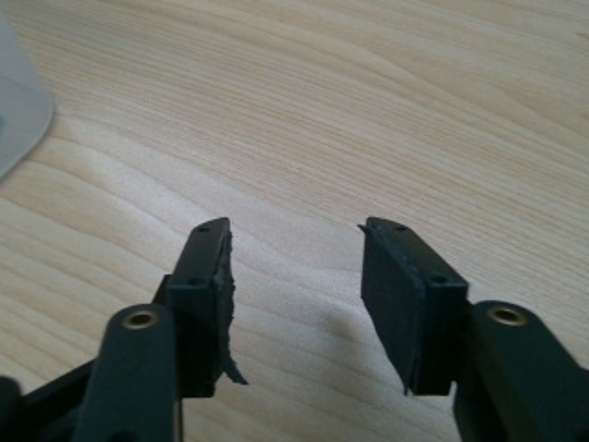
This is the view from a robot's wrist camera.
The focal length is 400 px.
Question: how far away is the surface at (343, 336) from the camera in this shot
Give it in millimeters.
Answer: 119 mm.

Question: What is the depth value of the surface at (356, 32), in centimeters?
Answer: 19.5 cm.

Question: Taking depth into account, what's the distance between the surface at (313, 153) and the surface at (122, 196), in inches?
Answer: 2.9 in.

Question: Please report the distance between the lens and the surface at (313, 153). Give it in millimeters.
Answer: 155 mm.

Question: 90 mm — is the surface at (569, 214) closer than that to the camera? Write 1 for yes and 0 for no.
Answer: 0

